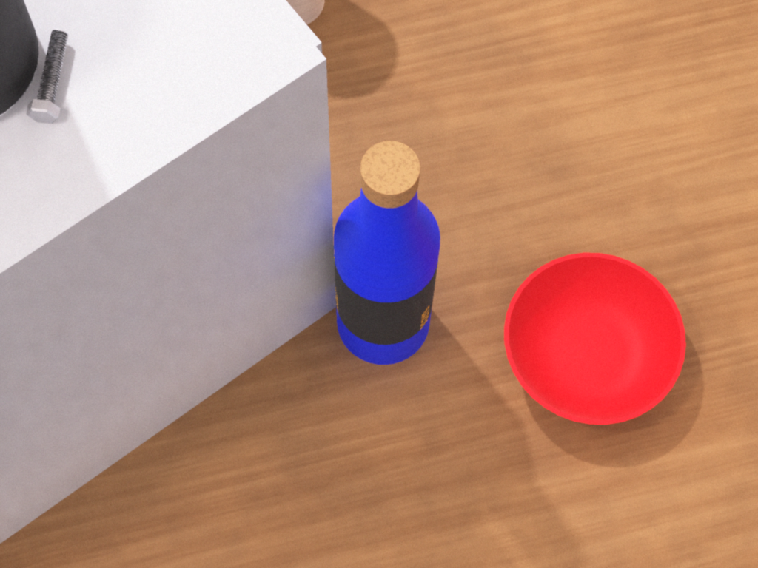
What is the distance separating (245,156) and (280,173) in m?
0.046

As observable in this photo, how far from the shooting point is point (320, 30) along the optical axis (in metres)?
1.059

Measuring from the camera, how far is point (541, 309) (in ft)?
3.202

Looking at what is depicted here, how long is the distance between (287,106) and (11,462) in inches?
10.82

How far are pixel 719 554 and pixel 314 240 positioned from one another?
318 mm

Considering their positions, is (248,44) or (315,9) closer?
(248,44)

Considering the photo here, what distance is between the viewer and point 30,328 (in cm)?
70.8

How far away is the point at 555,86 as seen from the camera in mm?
1046

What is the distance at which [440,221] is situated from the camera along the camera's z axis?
3.310 ft

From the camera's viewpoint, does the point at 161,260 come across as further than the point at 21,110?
Yes

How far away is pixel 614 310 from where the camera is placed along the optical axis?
38.67 inches

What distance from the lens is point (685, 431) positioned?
95.9 centimetres

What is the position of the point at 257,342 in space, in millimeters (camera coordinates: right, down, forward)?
(-75, 36, 941)

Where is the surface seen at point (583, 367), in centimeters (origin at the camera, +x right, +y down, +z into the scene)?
(13.0, 5.4, 96.9)

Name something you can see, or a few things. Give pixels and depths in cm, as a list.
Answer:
- bolt [49,80]: 66.7 cm
- bowl [594,338]: 97.7 cm

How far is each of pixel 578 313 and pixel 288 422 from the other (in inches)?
7.85

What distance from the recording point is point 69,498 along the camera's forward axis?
3.081 ft
